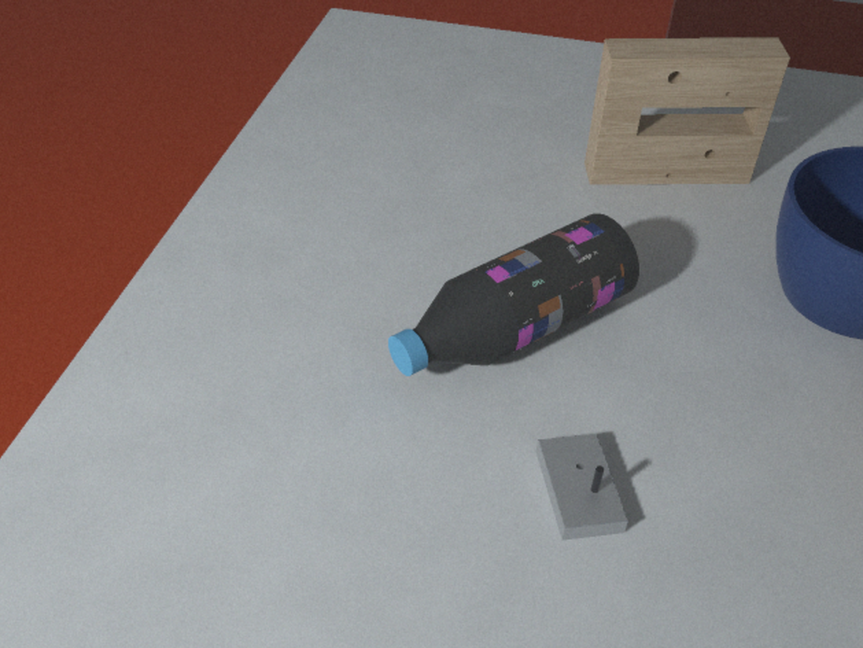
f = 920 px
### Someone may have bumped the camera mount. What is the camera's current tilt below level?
45°

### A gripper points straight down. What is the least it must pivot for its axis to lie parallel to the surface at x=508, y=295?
60°

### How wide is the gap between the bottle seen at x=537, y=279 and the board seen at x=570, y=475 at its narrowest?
2.6 in

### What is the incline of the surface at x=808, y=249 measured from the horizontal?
87°

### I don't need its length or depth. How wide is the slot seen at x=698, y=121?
1.1 in

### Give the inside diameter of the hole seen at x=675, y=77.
0.4 in

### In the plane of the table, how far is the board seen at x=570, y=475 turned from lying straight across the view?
81°

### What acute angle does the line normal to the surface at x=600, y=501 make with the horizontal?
90°

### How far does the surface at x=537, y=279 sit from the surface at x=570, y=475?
5.5 in

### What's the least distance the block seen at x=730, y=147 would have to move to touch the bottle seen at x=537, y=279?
4.3 in

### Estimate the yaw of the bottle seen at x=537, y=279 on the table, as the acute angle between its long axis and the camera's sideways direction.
35°

